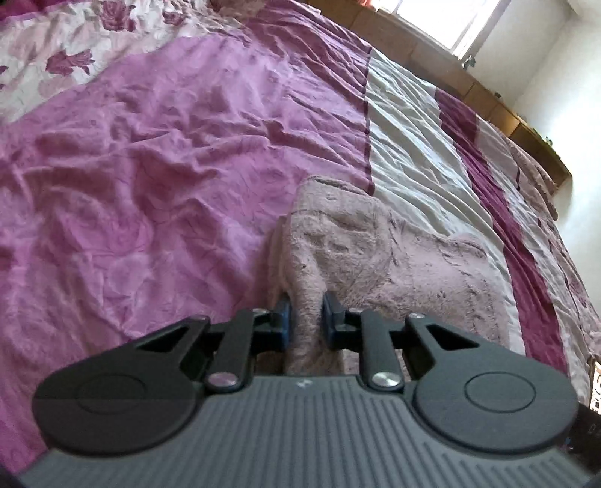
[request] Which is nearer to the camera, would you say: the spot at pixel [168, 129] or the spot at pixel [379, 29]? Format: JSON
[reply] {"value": "spot at pixel [168, 129]"}
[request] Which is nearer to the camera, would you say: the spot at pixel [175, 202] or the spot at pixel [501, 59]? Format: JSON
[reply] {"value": "spot at pixel [175, 202]"}
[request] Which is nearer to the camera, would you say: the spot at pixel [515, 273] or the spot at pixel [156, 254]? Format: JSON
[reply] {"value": "spot at pixel [156, 254]"}
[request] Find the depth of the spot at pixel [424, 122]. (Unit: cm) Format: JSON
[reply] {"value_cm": 63.2}
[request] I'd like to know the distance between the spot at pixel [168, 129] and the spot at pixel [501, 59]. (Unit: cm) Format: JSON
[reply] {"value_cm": 320.3}
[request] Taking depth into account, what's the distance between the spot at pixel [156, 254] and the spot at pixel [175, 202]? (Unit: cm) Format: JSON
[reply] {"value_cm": 5.0}
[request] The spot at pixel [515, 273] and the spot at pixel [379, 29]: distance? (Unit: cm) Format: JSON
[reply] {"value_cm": 212.4}
